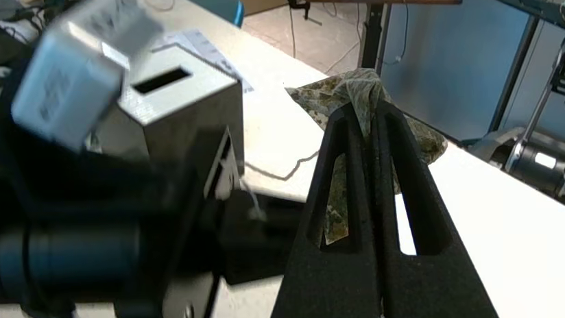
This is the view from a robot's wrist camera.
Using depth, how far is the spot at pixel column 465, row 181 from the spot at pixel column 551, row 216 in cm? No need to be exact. That's roughly 12 cm.
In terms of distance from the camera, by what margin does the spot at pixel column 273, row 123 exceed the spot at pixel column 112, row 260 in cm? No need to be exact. by 53 cm
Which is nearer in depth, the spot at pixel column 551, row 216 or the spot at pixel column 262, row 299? The spot at pixel column 262, row 299 is closer.
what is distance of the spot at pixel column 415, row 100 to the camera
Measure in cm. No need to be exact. 208 cm.
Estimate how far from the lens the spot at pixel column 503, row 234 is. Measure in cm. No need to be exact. Maybe 55 cm.
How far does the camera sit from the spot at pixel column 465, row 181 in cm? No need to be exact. 62 cm or so.
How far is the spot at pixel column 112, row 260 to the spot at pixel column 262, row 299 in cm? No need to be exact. Just about 32 cm.
